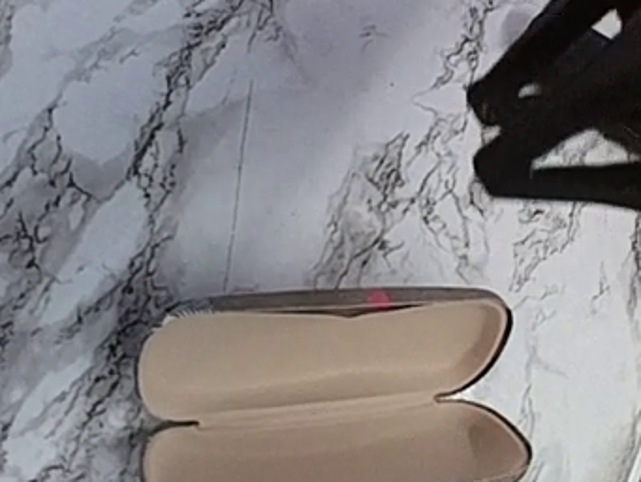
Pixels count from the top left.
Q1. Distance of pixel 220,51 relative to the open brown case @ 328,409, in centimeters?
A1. 18.6 centimeters.

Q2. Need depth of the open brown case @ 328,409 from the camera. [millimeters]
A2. 269 millimeters.

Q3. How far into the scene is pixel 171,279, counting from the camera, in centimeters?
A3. 27.1 centimeters.

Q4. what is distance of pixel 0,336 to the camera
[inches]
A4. 9.4 inches.

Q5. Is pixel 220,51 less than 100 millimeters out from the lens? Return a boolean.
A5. False

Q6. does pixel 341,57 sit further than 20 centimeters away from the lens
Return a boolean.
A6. True

